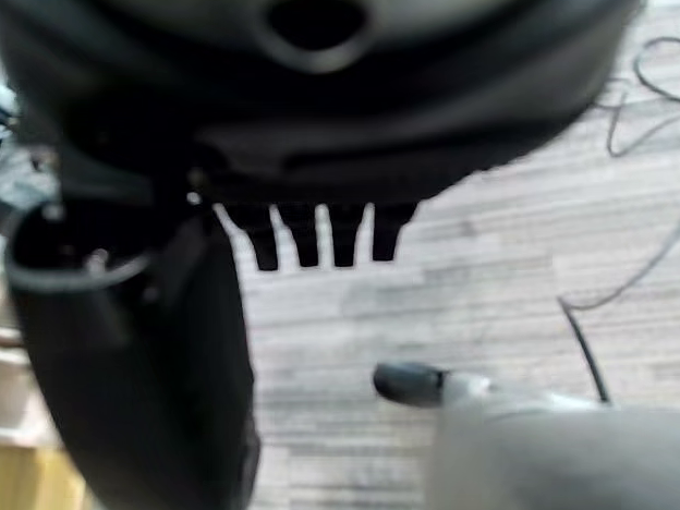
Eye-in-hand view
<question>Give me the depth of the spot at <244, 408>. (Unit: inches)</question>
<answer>4.1 inches.</answer>
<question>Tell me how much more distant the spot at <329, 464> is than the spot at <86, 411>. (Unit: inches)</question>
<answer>18.1 inches.</answer>
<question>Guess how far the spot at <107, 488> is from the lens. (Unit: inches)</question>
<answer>3.2 inches.</answer>
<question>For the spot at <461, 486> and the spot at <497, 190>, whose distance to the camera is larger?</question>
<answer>The spot at <497, 190>.</answer>
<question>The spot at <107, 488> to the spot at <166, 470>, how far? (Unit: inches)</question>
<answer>0.7 inches.</answer>
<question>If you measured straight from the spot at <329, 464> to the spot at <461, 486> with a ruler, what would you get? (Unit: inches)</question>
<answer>16.2 inches.</answer>
